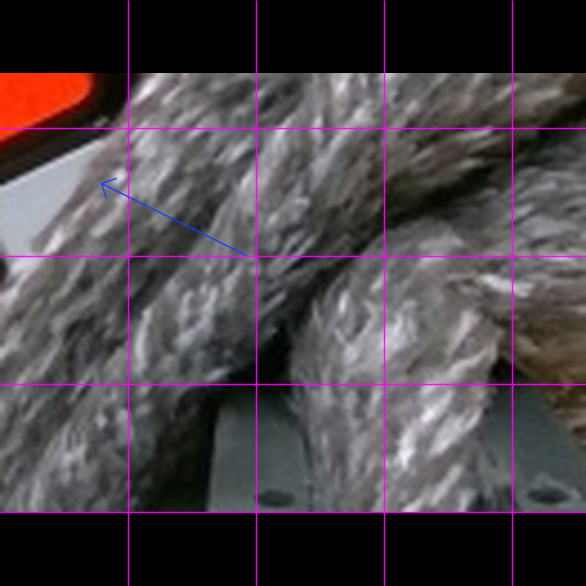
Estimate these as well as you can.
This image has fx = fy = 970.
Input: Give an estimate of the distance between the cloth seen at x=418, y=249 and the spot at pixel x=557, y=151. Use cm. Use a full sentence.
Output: The estimated distance from the spot at pixel x=557, y=151 to the cloth seen at x=418, y=249 is 1.6 cm.
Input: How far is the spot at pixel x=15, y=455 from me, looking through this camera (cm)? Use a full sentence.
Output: Looking through the camera, the spot at pixel x=15, y=455 is about 9.0 cm away.
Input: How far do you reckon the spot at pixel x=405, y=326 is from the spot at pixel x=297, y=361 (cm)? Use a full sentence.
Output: The actual distance between the spot at pixel x=405, y=326 and the spot at pixel x=297, y=361 is close to 1.1 cm.
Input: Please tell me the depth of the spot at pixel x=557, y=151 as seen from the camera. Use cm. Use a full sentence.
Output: In camera coordinates, the spot at pixel x=557, y=151 has a depth of 9.0 cm.
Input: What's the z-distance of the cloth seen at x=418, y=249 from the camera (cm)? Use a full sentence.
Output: From the lens, the cloth seen at x=418, y=249 is about 8.8 cm away.
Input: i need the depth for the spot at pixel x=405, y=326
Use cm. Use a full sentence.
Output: The camera sees the spot at pixel x=405, y=326 at a depth of 8.3 cm.
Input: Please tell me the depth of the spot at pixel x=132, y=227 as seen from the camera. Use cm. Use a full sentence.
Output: The depth of the spot at pixel x=132, y=227 is 8.8 cm.
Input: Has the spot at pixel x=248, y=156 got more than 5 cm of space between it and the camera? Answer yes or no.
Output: Yes.
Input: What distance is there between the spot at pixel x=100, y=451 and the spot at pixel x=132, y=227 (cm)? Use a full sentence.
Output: Measured in 3D, the distance from the spot at pixel x=100, y=451 to the spot at pixel x=132, y=227 is 2.0 cm.
